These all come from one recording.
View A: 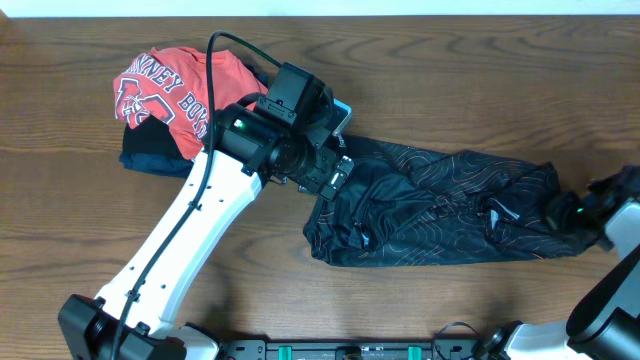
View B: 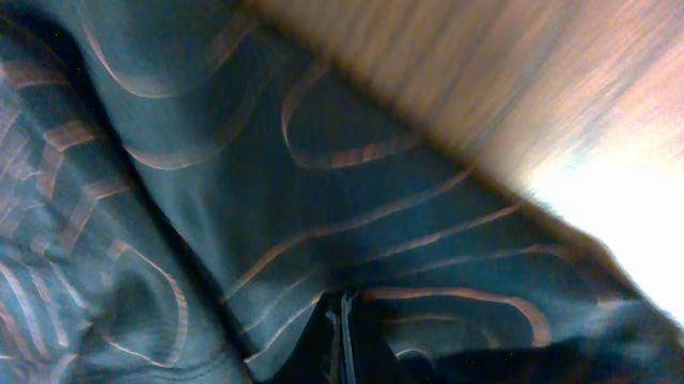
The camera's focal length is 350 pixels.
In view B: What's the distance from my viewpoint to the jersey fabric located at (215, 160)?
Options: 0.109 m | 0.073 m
0.109 m
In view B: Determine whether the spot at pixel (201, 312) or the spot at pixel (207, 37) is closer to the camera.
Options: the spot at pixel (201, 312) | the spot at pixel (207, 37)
the spot at pixel (207, 37)
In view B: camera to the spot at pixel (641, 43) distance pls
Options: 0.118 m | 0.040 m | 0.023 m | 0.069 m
0.069 m
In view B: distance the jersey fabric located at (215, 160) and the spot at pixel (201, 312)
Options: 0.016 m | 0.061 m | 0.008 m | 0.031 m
0.061 m
